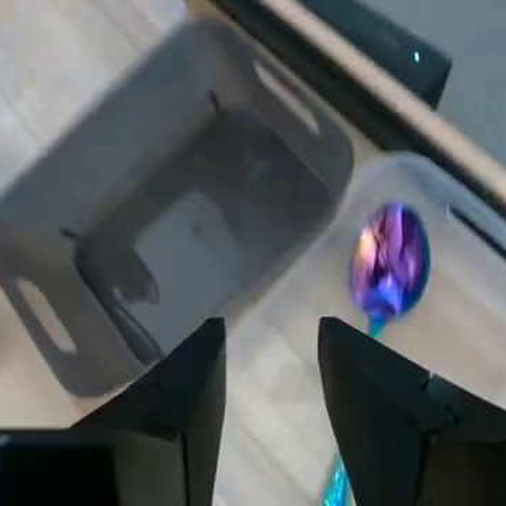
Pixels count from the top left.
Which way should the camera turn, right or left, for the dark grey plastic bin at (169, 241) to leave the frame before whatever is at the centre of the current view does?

right

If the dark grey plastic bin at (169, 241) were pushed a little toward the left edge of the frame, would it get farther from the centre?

yes

